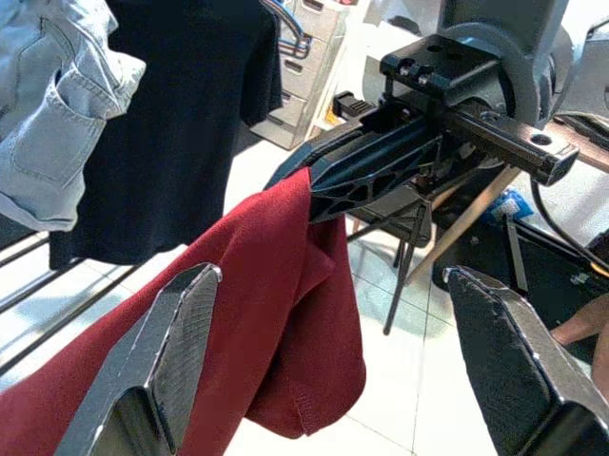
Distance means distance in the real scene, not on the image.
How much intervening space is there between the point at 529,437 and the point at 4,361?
102.4cm

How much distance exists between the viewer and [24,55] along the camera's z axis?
1.300ft

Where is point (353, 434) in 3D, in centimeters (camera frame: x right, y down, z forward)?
(10.9, 49.5, 89.9)

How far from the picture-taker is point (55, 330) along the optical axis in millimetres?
796

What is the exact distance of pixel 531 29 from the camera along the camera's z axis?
0.142 metres

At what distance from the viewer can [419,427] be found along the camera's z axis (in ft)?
3.094

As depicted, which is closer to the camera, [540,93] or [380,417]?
[540,93]

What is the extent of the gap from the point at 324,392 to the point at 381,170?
101mm

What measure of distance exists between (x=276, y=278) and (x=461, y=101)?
0.093 meters

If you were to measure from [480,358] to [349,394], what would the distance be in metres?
0.103

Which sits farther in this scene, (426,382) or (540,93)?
(426,382)

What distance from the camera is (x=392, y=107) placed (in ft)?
0.521

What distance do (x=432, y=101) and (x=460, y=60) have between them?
19 millimetres

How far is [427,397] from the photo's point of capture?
39.19 inches

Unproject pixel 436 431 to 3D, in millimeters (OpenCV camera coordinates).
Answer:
(320, 514, 945)

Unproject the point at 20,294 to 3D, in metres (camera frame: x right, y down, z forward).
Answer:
(-0.613, 0.149, 0.812)

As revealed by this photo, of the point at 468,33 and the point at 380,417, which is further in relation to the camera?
the point at 380,417

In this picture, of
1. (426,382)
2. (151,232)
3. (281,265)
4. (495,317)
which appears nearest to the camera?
(495,317)

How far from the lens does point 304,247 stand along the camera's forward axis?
13.8 cm

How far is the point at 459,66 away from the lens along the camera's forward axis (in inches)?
5.49

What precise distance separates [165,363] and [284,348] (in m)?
0.090

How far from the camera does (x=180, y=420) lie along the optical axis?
7.8 cm

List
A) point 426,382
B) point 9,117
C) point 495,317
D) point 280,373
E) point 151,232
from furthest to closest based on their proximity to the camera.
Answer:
1. point 426,382
2. point 151,232
3. point 9,117
4. point 280,373
5. point 495,317
